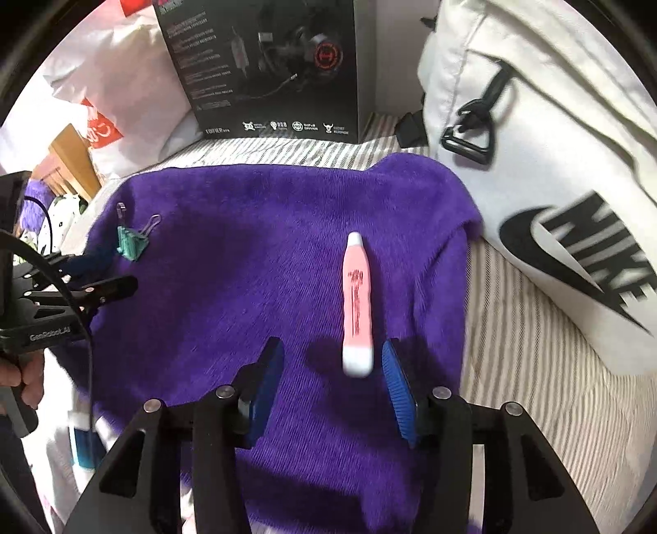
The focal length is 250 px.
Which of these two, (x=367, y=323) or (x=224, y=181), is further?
(x=224, y=181)

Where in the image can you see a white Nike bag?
(554, 164)

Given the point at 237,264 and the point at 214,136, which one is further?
the point at 214,136

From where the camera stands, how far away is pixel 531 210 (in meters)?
0.109

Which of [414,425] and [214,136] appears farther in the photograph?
[214,136]

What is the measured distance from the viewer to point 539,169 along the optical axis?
0.092 m

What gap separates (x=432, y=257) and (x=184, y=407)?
0.473ft

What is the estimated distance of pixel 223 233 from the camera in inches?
7.22

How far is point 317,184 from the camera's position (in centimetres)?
16.5

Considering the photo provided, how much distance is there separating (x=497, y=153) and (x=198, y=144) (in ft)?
1.121

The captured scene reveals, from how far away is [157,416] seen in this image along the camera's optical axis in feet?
0.189

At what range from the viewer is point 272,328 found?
14.6cm

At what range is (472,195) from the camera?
5.42 inches

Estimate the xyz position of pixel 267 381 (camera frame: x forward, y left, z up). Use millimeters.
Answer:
(87, 25, -39)

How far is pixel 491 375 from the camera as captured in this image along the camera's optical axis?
0.126 meters

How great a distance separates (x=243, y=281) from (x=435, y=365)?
5.07 inches

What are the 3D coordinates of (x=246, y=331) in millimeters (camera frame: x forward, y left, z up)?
(147, 54, -32)

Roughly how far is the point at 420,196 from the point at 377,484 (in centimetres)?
16.9
